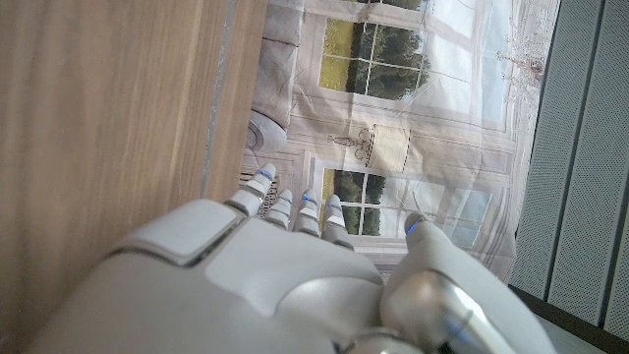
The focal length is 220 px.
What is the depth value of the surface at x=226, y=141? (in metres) Looks like 0.353 m.
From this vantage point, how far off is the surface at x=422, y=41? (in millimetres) The surface at x=422, y=41 sits about 536 mm away.
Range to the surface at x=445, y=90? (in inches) I'd estimate 22.2 in.
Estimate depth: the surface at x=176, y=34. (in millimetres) It's roughly 164 mm from the lens.
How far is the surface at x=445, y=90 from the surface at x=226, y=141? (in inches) 21.4 in
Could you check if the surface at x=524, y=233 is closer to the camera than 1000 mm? nope
